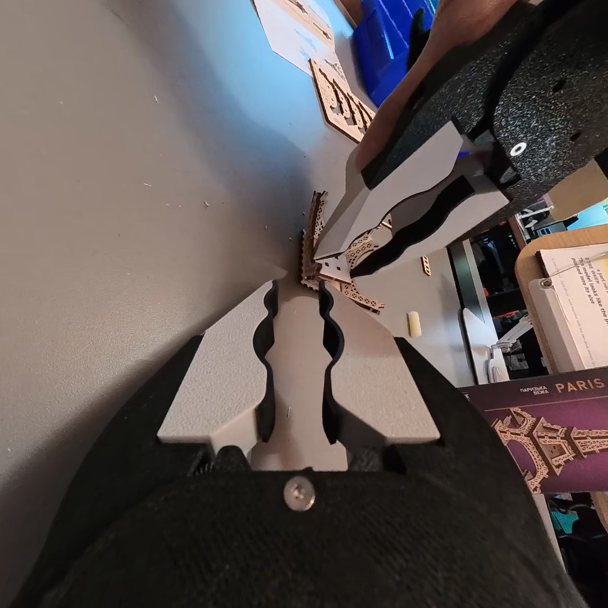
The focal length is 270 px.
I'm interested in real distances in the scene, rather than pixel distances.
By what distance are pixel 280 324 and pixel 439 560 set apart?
0.420 feet

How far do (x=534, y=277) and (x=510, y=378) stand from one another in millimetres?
1735

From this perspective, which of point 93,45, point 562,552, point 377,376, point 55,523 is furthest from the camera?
point 562,552

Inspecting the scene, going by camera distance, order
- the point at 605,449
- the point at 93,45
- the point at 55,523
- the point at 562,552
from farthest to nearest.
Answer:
the point at 562,552 > the point at 605,449 > the point at 93,45 > the point at 55,523

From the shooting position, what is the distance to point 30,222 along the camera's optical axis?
3.74 inches

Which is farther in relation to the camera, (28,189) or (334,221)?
(334,221)

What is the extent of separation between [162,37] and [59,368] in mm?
203

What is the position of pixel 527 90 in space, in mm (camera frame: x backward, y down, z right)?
(-102, -79, 83)

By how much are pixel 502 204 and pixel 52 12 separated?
243 millimetres

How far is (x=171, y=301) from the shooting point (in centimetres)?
12.1

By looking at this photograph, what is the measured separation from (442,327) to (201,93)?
341 mm

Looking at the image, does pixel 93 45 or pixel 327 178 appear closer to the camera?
pixel 93 45

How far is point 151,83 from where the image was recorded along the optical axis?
15.0 cm

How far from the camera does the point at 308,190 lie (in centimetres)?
22.8

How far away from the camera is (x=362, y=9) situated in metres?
0.462

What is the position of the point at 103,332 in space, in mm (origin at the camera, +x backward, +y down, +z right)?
(-100, 11, -76)

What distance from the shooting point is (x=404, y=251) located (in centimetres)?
17.4

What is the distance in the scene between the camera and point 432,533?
0.045m

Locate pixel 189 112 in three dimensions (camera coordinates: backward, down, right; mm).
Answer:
(-164, -117, -70)

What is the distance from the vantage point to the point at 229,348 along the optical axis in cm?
8.7

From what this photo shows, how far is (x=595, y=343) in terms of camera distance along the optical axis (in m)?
0.277

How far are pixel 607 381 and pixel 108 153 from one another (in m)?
0.402

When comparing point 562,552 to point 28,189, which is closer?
point 28,189
